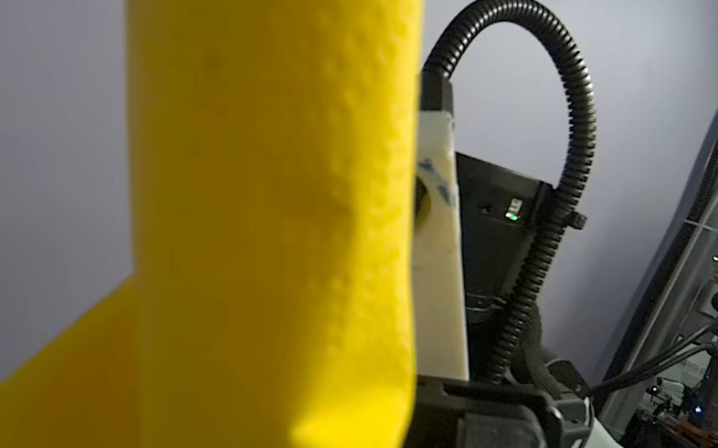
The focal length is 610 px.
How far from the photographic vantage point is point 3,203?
606 millimetres

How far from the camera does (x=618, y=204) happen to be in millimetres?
739

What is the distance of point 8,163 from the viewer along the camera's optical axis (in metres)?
0.603

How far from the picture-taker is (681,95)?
2.413 feet

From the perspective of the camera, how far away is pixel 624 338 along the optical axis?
2.492 feet

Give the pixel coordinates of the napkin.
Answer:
(270,164)

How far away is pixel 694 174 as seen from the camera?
75.1 centimetres

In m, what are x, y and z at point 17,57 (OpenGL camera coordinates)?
(-0.355, 0.163, -0.593)

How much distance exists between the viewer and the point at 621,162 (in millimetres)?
733

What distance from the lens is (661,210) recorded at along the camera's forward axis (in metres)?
0.750

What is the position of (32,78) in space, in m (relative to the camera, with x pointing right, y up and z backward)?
(-0.342, 0.143, -0.598)

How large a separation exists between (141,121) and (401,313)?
30 mm
